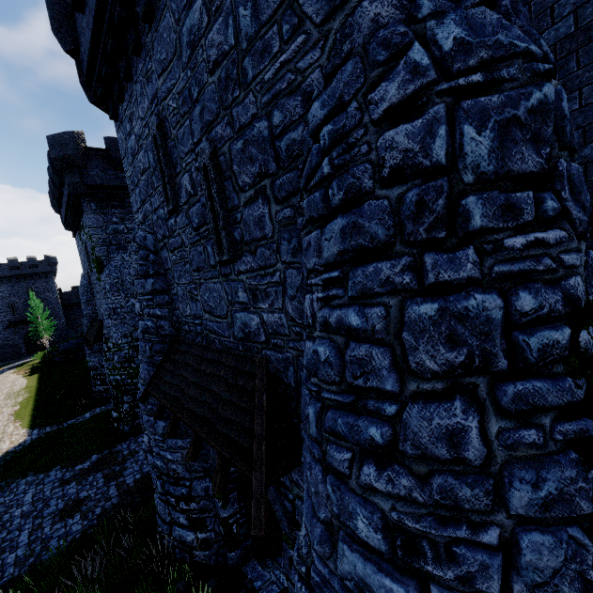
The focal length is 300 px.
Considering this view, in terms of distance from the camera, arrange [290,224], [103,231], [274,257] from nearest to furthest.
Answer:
[290,224]
[274,257]
[103,231]

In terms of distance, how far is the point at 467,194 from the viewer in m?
2.14

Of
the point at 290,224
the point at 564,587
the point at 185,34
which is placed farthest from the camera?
the point at 185,34

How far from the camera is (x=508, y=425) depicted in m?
2.20

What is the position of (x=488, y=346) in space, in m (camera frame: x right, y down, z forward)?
(1.39, 0.36, 2.18)

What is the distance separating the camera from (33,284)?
54464mm

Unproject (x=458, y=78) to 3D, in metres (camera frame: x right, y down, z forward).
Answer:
(1.19, -1.60, 2.21)

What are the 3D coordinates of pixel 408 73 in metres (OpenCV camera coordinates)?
(0.87, -1.73, 2.33)

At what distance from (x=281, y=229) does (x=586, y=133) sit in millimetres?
3463

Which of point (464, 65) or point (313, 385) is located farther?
point (313, 385)

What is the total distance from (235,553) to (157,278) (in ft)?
25.7

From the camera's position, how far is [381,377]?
2560 millimetres

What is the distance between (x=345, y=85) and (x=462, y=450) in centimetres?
325

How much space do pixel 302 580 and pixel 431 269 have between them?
406 cm

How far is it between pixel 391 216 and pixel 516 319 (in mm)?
1185

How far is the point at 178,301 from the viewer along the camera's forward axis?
8.01 meters

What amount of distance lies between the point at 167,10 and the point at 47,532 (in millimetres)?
15967

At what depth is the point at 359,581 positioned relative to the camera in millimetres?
2712

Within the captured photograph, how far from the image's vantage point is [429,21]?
2.34 metres

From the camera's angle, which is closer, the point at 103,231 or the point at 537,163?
the point at 537,163

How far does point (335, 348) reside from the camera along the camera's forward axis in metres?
3.01

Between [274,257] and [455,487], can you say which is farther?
[274,257]

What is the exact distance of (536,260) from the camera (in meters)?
2.15
